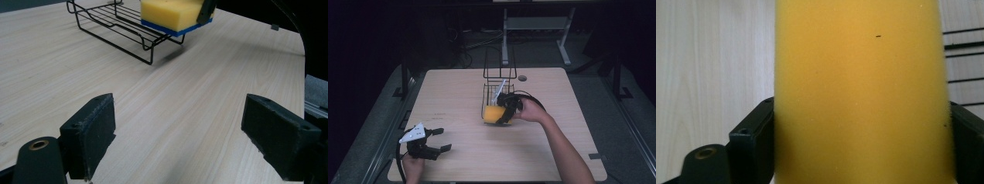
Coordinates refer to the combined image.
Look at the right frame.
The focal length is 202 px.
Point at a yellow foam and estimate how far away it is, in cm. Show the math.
Pixel: (861, 96)
Edges: (774, 92), (946, 92)
Apparent span = 946 - 774 = 172 px
Physical span ≈ 6.1 cm
Depth = focal length · physical span / apparent span = 202 · 6.1 / 172 = 7.2 cm
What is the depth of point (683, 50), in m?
0.197
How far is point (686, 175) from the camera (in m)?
0.051
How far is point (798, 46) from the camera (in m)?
0.070
